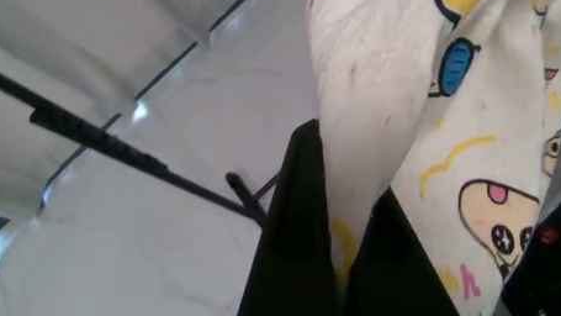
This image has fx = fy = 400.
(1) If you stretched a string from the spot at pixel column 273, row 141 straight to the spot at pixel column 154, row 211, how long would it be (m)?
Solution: 0.48
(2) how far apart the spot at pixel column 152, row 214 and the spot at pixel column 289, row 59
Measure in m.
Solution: 0.71
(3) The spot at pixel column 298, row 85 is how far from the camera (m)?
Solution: 1.33
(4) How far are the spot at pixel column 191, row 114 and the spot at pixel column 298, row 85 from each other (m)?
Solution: 0.43
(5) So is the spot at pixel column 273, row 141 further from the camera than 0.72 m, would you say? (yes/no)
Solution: Yes.
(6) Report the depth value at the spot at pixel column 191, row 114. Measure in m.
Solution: 1.49
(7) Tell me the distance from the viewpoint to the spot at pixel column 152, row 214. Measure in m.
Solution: 1.39
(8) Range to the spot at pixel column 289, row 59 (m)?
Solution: 1.39
